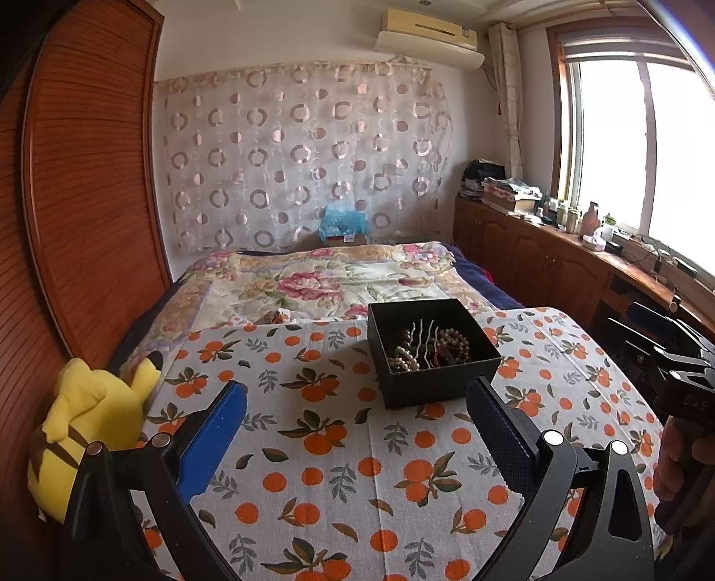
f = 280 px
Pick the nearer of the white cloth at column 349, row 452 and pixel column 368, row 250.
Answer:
the white cloth at column 349, row 452
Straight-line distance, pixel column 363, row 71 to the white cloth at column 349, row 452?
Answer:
about 2.29 m
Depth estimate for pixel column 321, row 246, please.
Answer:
about 2.10 m
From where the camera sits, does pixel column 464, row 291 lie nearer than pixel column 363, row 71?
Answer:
yes
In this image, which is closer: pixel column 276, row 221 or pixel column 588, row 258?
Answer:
pixel column 588, row 258
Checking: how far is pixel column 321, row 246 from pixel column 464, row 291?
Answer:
about 1.28 m
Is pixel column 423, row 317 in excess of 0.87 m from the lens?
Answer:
no
